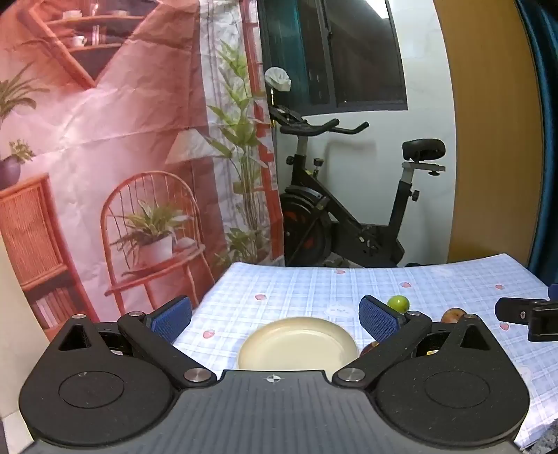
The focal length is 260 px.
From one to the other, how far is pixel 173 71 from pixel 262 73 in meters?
0.515

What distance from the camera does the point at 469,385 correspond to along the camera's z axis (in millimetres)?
44

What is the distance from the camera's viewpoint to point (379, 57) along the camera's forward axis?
3.961 feet

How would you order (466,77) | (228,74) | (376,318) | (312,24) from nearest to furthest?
(376,318), (466,77), (228,74), (312,24)

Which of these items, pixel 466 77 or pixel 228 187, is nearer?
pixel 466 77

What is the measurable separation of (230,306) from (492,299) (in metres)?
0.622

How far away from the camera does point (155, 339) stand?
7.3 cm

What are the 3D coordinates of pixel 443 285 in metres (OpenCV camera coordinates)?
(0.409, 0.125, 0.537)

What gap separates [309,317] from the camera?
468 millimetres

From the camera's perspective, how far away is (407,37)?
96.6cm

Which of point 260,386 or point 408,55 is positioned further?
point 408,55

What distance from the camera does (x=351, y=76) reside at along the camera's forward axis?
54.32 inches

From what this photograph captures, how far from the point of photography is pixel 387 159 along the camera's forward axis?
1.330m

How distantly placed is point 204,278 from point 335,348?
777 millimetres

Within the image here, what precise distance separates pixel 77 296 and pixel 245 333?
605 millimetres

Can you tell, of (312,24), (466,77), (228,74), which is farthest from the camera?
(312,24)

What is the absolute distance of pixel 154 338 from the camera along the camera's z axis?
0.242 ft

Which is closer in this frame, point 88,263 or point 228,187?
point 88,263

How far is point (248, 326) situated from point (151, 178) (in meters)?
0.629

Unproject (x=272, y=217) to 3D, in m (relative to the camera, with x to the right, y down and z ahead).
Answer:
(-0.023, -0.088, 1.358)

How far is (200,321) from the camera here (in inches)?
20.66

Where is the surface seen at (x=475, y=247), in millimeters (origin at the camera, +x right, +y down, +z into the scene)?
(654, 44, 679)

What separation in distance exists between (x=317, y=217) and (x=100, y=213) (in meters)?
1.029
